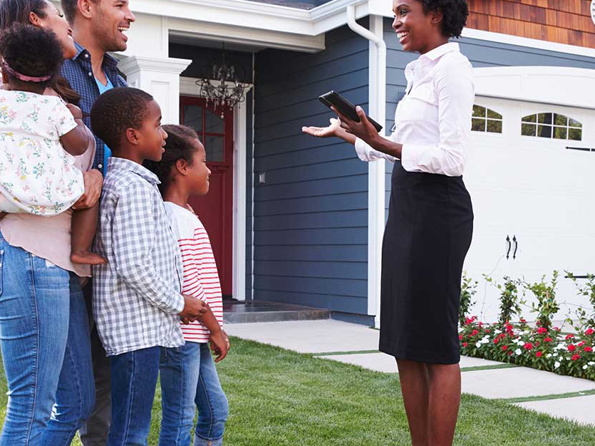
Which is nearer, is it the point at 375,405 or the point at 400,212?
the point at 400,212

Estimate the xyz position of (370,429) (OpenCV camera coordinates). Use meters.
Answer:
(0.33, 0.93, 4.02)

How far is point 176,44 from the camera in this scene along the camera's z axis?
10.1m

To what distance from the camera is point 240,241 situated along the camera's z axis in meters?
10.6

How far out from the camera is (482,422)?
4230mm

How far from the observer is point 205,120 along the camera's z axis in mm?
10465

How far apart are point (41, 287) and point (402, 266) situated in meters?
1.16

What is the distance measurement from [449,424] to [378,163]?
5.56m

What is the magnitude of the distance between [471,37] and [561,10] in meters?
1.26

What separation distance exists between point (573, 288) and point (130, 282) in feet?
26.0

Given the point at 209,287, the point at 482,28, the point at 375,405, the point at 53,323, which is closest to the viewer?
the point at 53,323

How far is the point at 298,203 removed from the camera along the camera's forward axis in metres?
9.73

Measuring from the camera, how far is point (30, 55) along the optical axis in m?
2.24

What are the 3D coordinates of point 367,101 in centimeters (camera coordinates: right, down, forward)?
(67, -115, 856)

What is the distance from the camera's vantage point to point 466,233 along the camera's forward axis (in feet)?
9.67

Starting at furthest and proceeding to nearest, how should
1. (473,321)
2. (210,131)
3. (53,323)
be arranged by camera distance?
1. (210,131)
2. (473,321)
3. (53,323)

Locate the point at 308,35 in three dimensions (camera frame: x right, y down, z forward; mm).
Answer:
(122, -1879, 9171)

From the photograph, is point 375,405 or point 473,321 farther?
point 473,321

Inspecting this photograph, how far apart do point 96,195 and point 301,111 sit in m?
7.39

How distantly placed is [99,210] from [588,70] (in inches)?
316

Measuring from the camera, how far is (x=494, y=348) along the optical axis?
655 centimetres

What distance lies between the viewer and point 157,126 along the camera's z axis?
2523 mm
